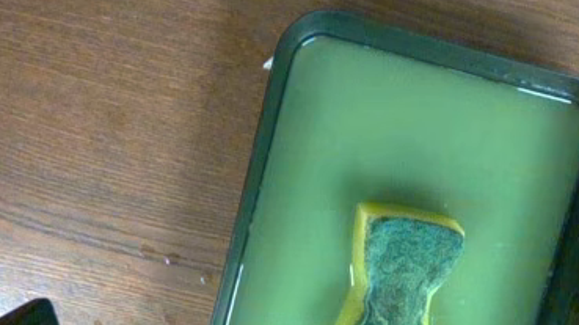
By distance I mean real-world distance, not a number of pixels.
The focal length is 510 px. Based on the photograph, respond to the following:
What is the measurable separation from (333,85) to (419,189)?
0.248 feet

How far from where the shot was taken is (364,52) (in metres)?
0.276

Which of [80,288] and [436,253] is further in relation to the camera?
[80,288]

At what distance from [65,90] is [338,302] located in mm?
193

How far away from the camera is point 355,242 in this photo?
0.283 metres

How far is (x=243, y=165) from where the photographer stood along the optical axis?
0.947ft

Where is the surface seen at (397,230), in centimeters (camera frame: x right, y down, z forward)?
(5.6, 3.5, 26.3)

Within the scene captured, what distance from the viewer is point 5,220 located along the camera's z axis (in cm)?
29.4

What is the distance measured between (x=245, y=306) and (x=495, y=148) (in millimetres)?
167

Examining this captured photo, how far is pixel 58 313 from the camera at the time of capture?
29.9 cm

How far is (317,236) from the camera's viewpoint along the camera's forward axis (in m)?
0.289

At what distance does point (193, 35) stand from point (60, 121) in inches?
3.47

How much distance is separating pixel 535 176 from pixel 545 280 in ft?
0.199

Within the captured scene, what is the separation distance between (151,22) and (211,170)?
0.287 feet

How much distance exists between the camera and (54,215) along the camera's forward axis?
11.53 inches

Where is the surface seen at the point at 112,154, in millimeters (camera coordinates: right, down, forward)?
(-98, -5, 289)

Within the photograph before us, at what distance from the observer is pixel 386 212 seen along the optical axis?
10.72 inches

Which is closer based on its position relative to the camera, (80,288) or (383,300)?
(383,300)

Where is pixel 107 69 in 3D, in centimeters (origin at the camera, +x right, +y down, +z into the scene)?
(-10.0, -5.1, 28.4)

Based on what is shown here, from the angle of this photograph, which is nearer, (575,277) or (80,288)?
(575,277)

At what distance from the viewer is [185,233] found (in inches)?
11.53
